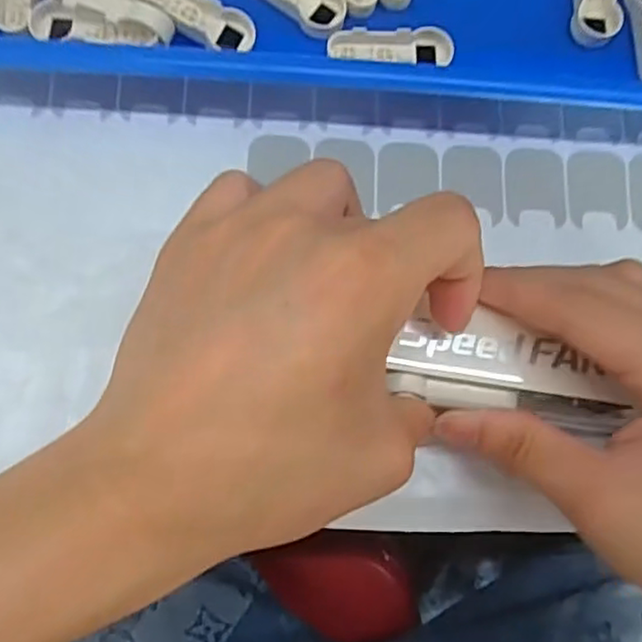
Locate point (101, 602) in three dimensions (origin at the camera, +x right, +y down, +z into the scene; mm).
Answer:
(-49, 62, 144)

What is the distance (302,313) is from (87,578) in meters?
0.075

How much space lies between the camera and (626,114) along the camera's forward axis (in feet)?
0.903

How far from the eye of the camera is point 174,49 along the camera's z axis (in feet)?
0.858

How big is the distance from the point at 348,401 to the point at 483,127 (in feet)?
0.531

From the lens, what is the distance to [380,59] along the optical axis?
0.268 m

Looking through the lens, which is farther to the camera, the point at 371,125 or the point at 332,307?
the point at 371,125

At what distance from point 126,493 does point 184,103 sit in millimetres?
173

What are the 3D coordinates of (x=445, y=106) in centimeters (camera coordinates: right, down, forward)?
(5.2, -9.0, 27.1)

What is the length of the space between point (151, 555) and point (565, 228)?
20.3cm

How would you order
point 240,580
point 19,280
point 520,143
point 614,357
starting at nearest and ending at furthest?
point 614,357, point 19,280, point 520,143, point 240,580

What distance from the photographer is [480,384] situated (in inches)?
8.49

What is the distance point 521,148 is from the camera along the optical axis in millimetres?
269

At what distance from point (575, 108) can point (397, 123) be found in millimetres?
77

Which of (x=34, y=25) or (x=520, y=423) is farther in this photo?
(x=34, y=25)

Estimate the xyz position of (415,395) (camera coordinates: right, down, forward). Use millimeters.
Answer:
(31, 25, 214)

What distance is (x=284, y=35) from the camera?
0.874 feet

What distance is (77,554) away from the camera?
14.2cm

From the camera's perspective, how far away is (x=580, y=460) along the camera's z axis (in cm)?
19.7

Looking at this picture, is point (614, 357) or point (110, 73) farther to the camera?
point (110, 73)

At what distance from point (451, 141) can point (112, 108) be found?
0.138 meters

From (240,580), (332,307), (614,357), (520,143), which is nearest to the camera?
(332,307)

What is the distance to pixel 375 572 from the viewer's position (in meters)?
0.501
